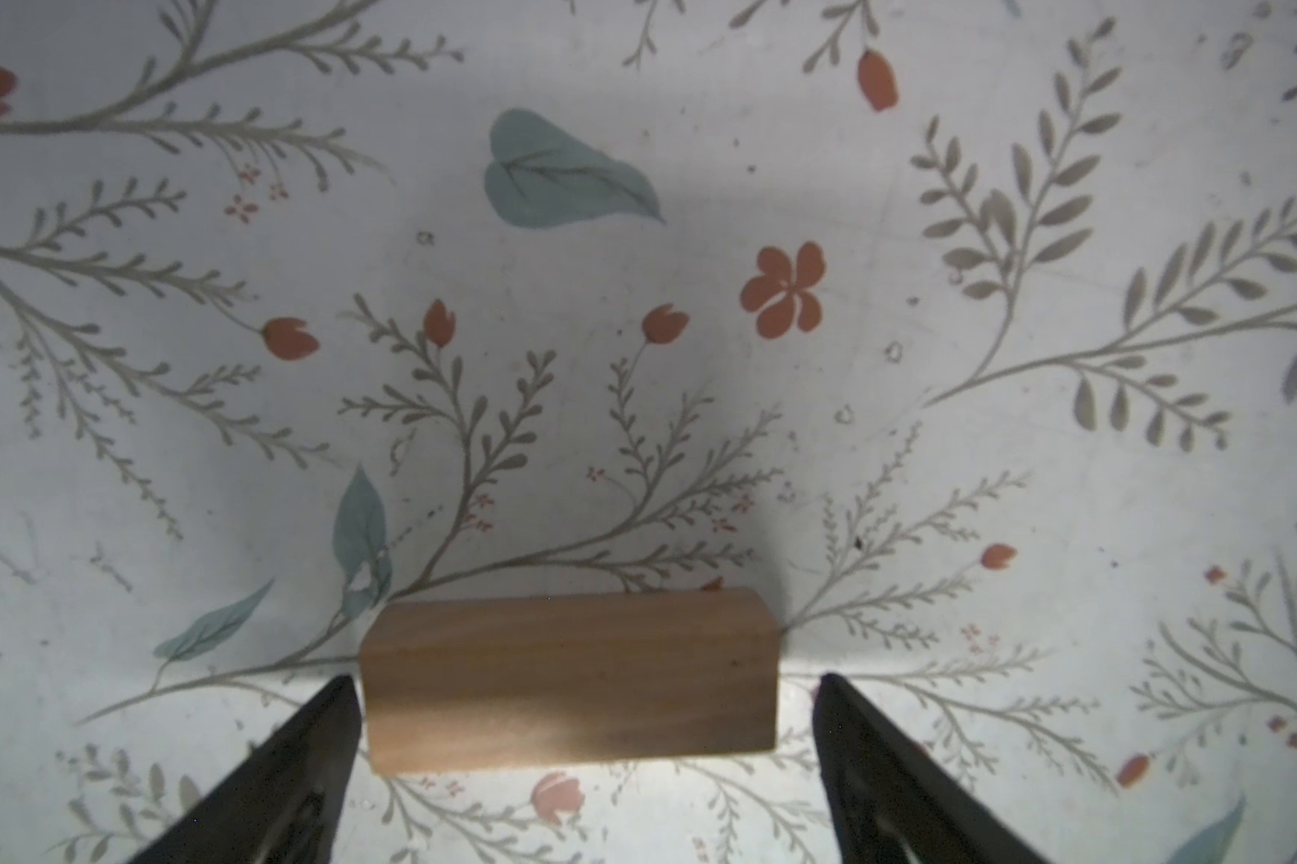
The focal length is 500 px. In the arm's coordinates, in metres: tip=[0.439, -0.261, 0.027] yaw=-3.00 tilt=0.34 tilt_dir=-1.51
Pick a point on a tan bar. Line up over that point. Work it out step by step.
Tan bar: at (567, 684)
Going straight down, the gripper lands at: (581, 708)
Error right in the image: about -0.002 m
Error up in the image: about 0.006 m
Image right, in the arm's axes = (cos(yaw), sin(yaw)) = (cos(-3.00), sin(-3.00)) = (-0.990, -0.141)
Image up, in the arm's axes = (-sin(yaw), cos(yaw)) = (0.141, -0.990)
Move = error right * image right + error up * image up = -0.002 * (-0.990, -0.141) + 0.006 * (0.141, -0.990) = (0.003, -0.006) m
Goal = tip + move = (0.439, -0.261) + (0.003, -0.006) = (0.442, -0.267) m
Length of the move = sqrt(0.003^2 + (-0.006)^2) = 0.007 m
Lined up before the move (within 0.02 m)? 0.007 < 0.02, so yes
